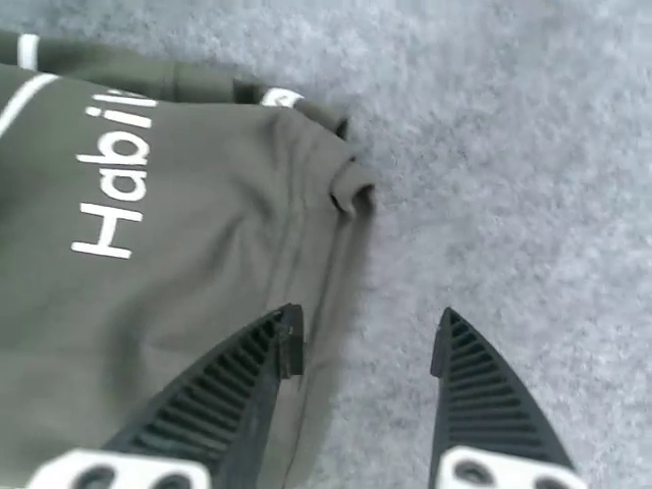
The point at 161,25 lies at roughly 162mm from the camera.
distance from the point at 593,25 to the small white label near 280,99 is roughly 127mm
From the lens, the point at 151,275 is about 161mm away.
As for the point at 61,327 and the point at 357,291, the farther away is the point at 357,291.
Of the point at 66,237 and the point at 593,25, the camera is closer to the point at 66,237.
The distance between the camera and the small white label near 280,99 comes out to 168mm.
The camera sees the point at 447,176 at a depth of 184mm.
